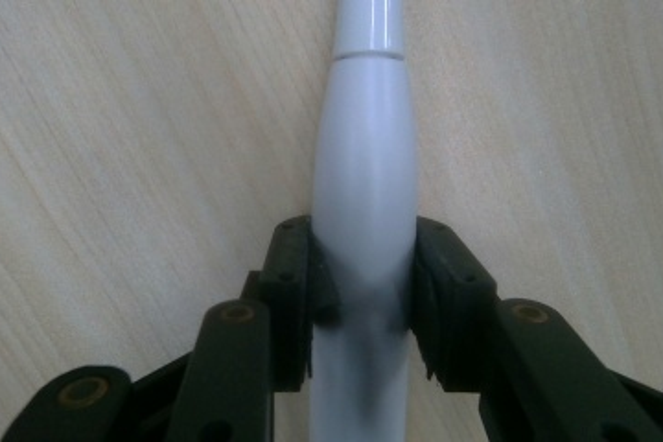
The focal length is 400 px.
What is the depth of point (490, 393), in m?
0.071
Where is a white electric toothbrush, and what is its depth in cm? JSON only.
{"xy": [363, 210], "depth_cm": 8.0}
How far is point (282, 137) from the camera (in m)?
0.108
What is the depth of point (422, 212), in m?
0.114
